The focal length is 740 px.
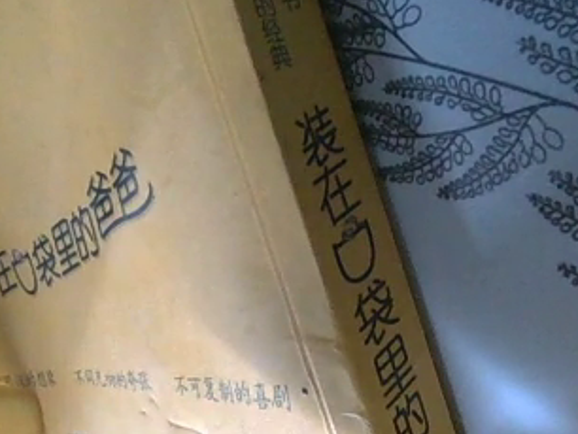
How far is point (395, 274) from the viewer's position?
0.094 meters

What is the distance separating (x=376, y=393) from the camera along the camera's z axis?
9.1 centimetres

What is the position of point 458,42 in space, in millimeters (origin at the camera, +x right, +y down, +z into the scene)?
(18, -18, 79)

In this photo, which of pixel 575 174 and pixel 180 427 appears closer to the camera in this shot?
pixel 575 174

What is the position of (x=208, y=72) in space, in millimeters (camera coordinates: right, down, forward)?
(-10, -18, 91)

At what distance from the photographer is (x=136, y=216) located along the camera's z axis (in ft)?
0.377

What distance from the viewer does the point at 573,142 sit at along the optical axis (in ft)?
0.237

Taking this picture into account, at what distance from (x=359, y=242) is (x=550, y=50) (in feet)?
0.105

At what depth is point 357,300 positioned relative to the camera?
0.298 feet

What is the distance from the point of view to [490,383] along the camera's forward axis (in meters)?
0.090

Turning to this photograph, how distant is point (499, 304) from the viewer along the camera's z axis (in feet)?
0.280

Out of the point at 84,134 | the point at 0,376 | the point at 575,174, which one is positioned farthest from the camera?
the point at 0,376

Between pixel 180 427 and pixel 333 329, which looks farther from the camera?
pixel 180 427

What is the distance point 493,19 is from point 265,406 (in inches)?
2.40

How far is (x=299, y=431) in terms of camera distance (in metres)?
0.101

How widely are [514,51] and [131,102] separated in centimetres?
5.5

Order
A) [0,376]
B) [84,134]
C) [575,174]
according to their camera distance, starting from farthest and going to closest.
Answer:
[0,376]
[84,134]
[575,174]

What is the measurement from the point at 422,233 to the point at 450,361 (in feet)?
0.057

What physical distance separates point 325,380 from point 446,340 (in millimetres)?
16

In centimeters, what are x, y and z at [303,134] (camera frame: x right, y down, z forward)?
(0.2, -1.0, 8.8)

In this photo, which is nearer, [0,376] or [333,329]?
[333,329]

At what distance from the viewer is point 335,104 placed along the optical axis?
9.1 centimetres
